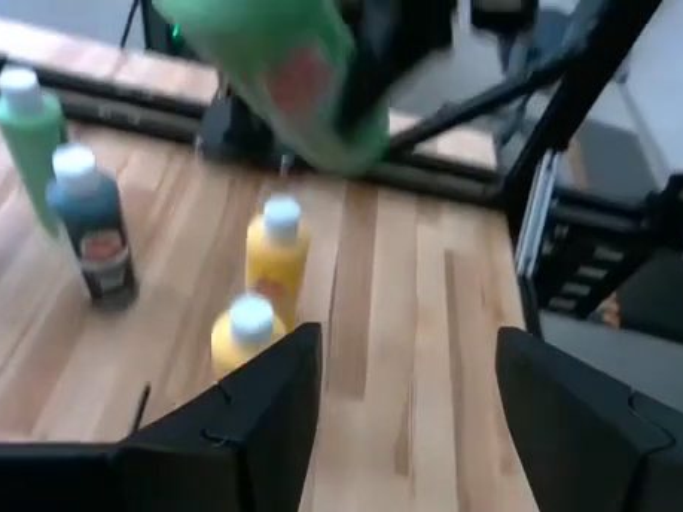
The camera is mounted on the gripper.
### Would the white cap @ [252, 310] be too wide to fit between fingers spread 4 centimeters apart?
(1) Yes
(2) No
(2)

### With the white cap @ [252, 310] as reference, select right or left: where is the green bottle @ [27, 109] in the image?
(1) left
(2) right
(1)

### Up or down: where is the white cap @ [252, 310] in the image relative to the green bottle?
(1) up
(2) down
(2)

